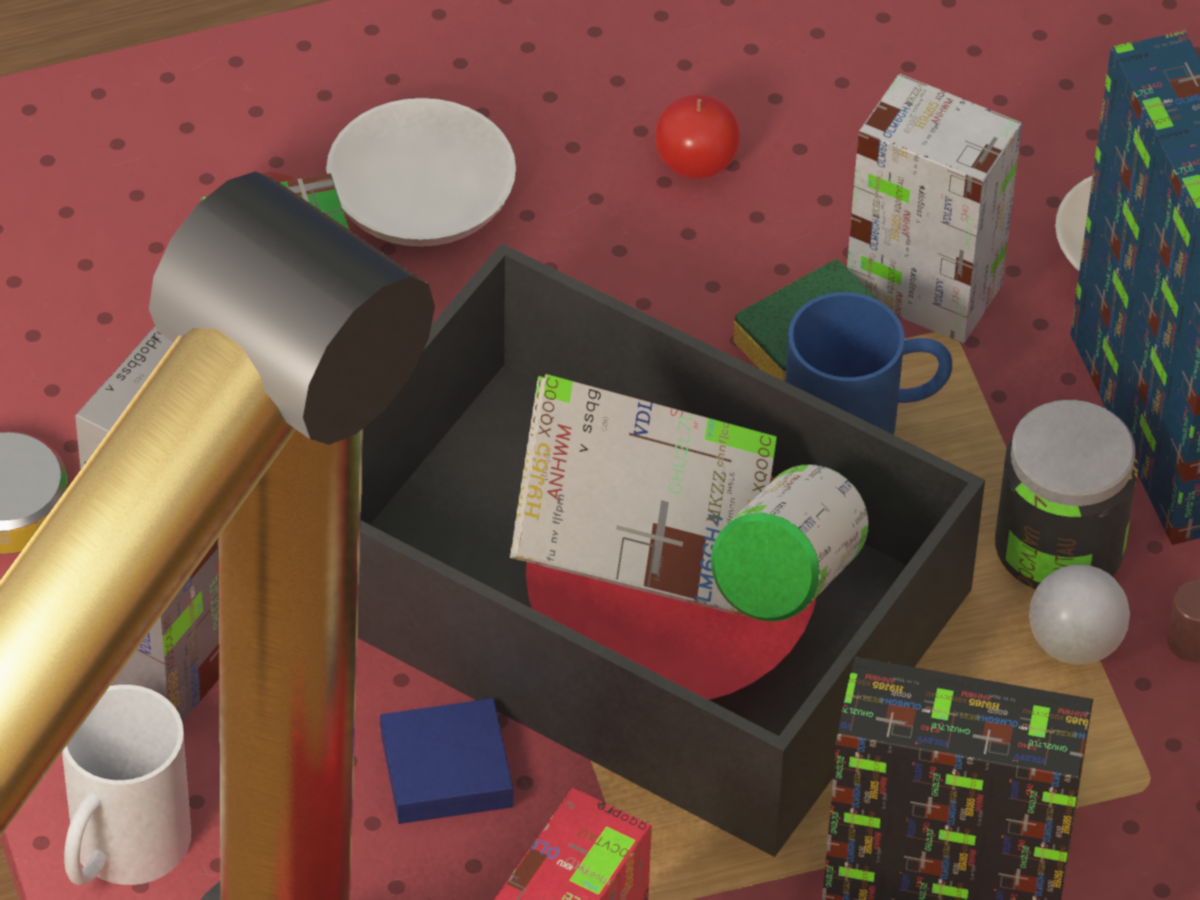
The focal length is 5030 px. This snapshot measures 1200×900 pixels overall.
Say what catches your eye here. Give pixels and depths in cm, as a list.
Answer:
- jar (1065,491): 332.1 cm
- ball (1079,614): 332.2 cm

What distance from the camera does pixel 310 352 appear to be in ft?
8.425

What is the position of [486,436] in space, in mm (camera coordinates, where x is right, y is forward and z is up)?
(-79, 3481, 9)

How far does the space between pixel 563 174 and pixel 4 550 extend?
51.8 cm

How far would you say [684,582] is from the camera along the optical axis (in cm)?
330.7

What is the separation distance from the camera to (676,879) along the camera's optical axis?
10.687ft

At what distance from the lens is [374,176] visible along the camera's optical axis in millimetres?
3627

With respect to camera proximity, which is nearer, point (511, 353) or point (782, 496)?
point (782, 496)

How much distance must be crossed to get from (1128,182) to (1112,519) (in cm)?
22.5

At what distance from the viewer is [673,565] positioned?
330.5 cm

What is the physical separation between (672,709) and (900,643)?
18.2 centimetres

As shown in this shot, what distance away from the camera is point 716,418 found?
3423 mm

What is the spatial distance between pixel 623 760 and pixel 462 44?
66.9cm

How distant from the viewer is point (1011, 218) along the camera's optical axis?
361.9cm

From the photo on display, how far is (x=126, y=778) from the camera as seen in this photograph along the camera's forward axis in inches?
129.25

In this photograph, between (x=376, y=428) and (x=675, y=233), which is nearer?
(x=376, y=428)

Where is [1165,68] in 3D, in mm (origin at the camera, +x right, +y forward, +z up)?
(372, 3307, 251)

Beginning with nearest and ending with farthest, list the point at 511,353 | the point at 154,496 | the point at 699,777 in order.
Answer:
the point at 154,496
the point at 699,777
the point at 511,353
